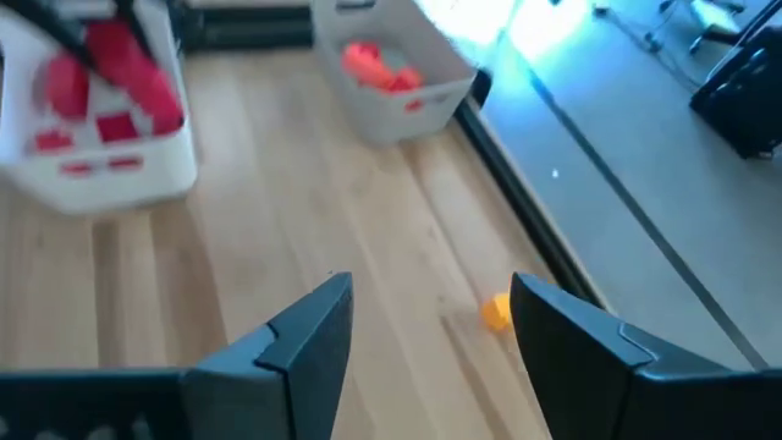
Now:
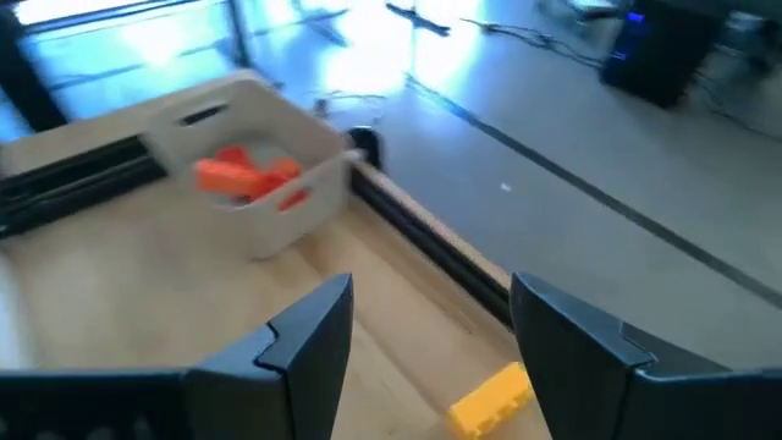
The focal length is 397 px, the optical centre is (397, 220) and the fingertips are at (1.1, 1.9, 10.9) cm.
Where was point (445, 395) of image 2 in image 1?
[485, 289]
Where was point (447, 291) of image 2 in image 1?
[506, 219]
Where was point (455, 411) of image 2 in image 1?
[495, 299]
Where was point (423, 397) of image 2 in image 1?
[469, 285]
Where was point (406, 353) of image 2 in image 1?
[464, 252]
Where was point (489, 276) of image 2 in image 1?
[546, 219]
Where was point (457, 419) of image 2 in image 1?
[496, 306]
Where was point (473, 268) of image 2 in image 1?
[536, 210]
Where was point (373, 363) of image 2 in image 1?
[439, 250]
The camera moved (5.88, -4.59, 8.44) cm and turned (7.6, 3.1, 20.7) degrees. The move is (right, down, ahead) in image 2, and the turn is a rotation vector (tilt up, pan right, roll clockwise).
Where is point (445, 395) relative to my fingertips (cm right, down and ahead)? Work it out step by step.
In image 1: (485, 289)
Lens distortion: small
Corrected for the turn = (485, 289) rotated by (-7.6, -3.1, -20.7) degrees = (494, 310)
Shift in y = 310 - 395 = -85 px
Pixels from centre = 310 - 220 = 90 px
Depth = (focal length * move down - pixels from centre * move ahead) / shift = (397 * (-4.59) - 90 * 8.44) / (-85) = (-1822.23 - 759.6) / (-85) = -2581.83 / (-85) = 30.4 cm
Right of the camera = (x - centre x) * depth / focal length = (445 - 397) * 30.4 / 397 = 3.7 cm
Down from the camera = (y - centre y) * depth / focal length = (395 - 220) * 30.4 / 397 = 13.4 cm
From the fingertips = (right, down, depth) - fingertips = (3.7, 13.4, 30.4) - (1.1, 1.9, 10.9) = (2.6, 11.5, 19.5) cm
Between the fingers? no
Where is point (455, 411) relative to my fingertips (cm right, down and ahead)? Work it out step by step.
In image 1: (495, 299)
Lens distortion: small
Corrected for the turn = (495, 299) rotated by (-7.6, -3.1, -20.7) degrees = (507, 316)
Shift in y = 316 - 411 = -95 px
Pixels from centre = 316 - 220 = 96 px
Depth = (focal length * move down - pixels from centre * move ahead) / shift = (397 * (-4.59) - 96 * 8.44) / (-95) = (-1822.23 - 810.24) / (-95) = -2632.47 / (-95) = 27.7 cm
Right of the camera = (x - centre x) * depth / focal length = (455 - 397) * 27.7 / 397 = 4.0 cm
Down from the camera = (y - centre y) * depth / focal length = (411 - 220) * 27.7 / 397 = 13.3 cm
From the fingertips = (right, down, depth) - fingertips = (4.0, 13.3, 27.7) - (1.1, 1.9, 10.9) = (2.9, 11.4, 16.8) cm
Between the fingers? no
